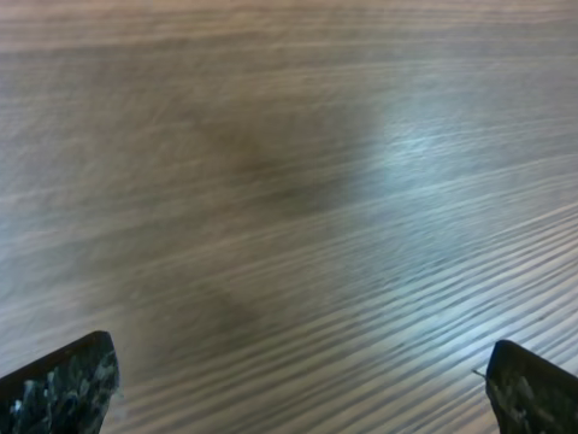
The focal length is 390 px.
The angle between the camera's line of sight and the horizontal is 67 degrees.
